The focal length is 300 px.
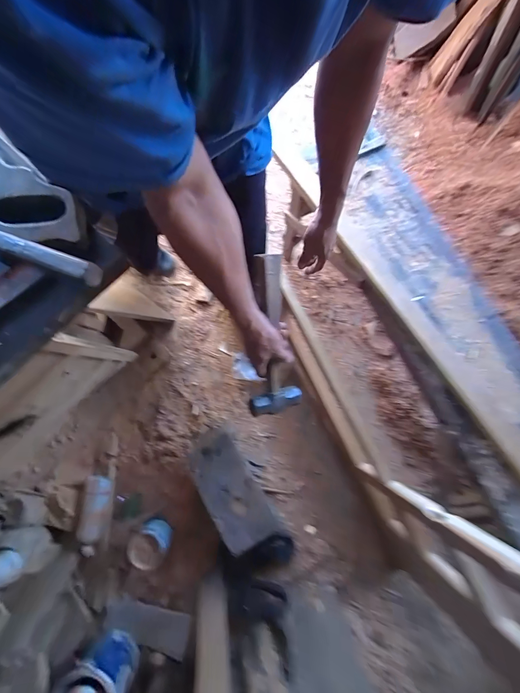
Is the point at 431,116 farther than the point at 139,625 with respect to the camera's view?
Yes

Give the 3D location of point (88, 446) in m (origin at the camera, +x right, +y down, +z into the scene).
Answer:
(-0.639, 0.373, 1.110)

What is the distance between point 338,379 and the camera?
1.262 metres

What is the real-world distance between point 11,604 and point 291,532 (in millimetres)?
946

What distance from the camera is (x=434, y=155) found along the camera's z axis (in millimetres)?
1375

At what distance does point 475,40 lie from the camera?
4.314ft

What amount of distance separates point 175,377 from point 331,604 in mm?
941

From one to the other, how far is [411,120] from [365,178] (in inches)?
39.31

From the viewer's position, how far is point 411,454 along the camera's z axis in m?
1.130

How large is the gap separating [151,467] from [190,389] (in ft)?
1.080

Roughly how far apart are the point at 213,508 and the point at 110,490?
0.425 meters

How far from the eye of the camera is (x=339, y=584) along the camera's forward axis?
3.501ft

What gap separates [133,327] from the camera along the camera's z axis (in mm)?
1059

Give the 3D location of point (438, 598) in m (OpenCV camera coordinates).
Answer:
(0.498, 0.703, 0.833)

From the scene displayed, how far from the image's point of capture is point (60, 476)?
109.3 centimetres

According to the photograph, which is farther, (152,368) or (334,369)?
(334,369)

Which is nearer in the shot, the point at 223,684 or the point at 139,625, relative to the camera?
the point at 223,684

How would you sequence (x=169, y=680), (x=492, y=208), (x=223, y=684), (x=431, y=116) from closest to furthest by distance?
(x=223, y=684) → (x=169, y=680) → (x=492, y=208) → (x=431, y=116)

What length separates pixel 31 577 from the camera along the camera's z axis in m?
1.027

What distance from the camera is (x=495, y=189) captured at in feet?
3.833

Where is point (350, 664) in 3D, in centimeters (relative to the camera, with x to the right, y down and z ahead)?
(24.9, 87.4, 82.1)

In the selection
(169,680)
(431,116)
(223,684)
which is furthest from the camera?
(431,116)

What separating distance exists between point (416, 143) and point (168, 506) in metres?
1.963
